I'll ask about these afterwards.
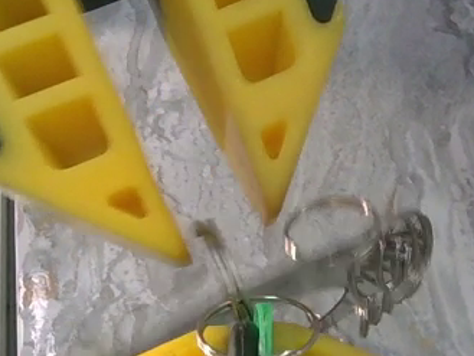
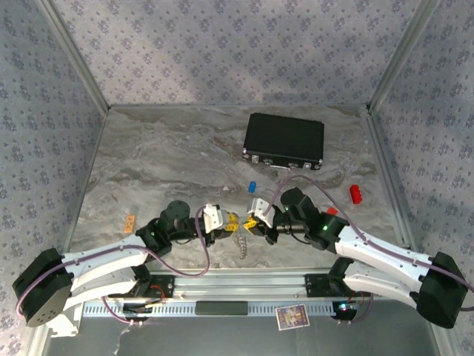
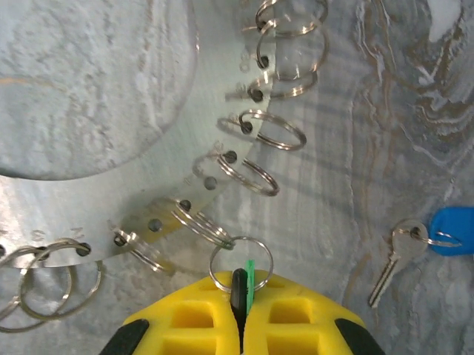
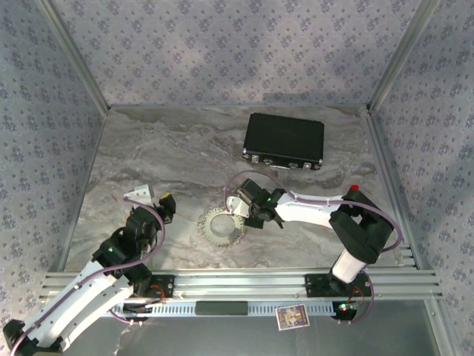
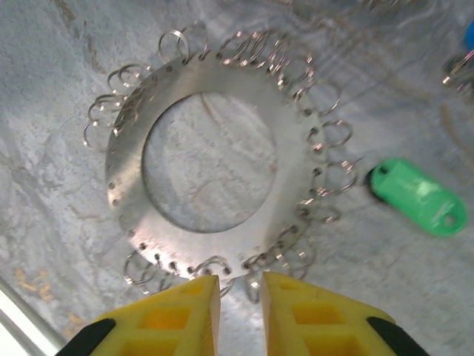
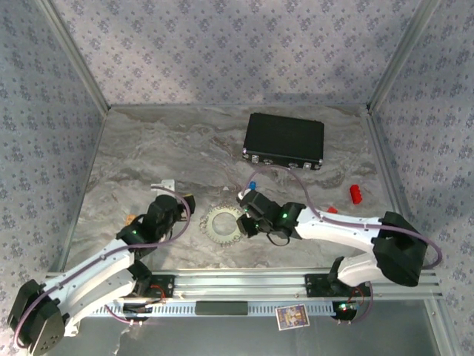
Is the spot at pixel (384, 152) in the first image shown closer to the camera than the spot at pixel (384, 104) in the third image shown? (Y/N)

N.

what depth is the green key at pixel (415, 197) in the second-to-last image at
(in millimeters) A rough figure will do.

141

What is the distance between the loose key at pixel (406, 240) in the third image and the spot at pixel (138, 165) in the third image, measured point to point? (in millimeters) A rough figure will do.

115

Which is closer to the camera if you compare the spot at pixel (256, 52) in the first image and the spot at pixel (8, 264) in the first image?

spot at pixel (256, 52) in the first image

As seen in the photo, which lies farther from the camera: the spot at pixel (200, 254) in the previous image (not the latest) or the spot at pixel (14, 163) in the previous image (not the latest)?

spot at pixel (14, 163) in the previous image (not the latest)

